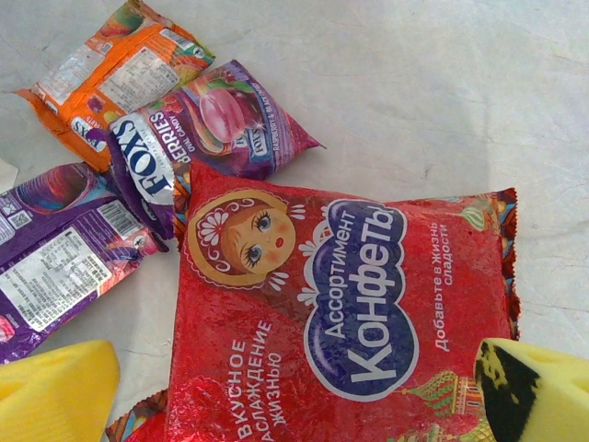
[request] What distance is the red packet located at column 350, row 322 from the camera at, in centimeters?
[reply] 19.8 centimeters.
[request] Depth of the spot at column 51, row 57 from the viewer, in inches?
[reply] 15.5 inches.
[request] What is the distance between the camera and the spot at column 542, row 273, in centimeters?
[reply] 25.3 centimeters.
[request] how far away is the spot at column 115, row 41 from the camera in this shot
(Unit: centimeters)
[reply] 34.4 centimeters.
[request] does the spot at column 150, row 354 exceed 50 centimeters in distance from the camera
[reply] No.
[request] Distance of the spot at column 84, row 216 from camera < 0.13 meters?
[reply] No.
